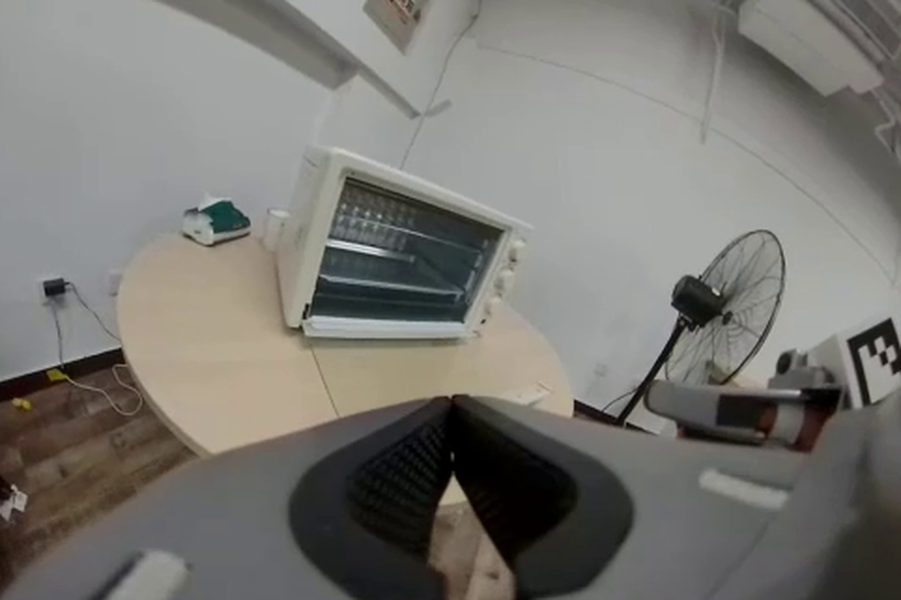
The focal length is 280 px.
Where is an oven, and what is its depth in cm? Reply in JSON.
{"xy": [393, 258], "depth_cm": 68.1}
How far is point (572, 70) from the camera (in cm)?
152.6
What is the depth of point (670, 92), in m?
1.359
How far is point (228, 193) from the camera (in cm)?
95.3
